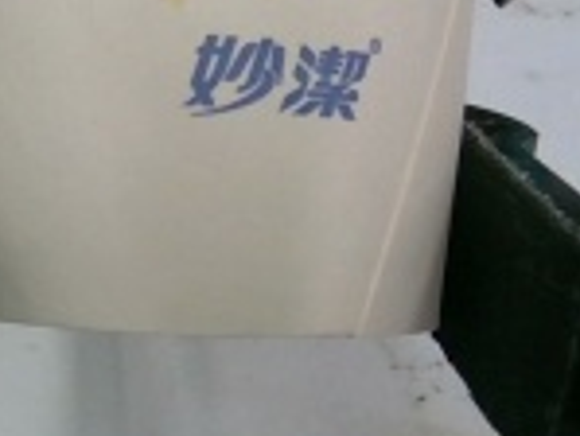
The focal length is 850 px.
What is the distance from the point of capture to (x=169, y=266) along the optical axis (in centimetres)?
7.5

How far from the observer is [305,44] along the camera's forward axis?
74 millimetres

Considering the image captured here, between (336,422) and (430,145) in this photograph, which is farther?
(336,422)

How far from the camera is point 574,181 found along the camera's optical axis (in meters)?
0.31

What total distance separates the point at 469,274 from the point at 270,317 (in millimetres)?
28

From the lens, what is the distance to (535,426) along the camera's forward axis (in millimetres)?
86

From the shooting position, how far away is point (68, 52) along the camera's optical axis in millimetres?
71

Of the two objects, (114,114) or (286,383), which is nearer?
(114,114)

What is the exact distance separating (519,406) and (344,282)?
0.073 ft

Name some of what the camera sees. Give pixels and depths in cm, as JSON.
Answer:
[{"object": "paper cup", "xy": [204, 40], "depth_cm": 7.1}]

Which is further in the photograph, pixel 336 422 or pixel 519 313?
pixel 336 422

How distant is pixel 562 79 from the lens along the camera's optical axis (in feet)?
1.20

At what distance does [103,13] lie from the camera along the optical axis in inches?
2.76

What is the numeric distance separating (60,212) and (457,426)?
169 mm

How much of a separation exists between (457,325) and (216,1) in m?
0.05

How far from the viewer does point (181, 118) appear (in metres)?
0.07

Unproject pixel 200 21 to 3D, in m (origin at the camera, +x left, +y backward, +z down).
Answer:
(0.008, -0.071, -0.016)

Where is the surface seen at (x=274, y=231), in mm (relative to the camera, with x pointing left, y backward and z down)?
(2, -77, 1)
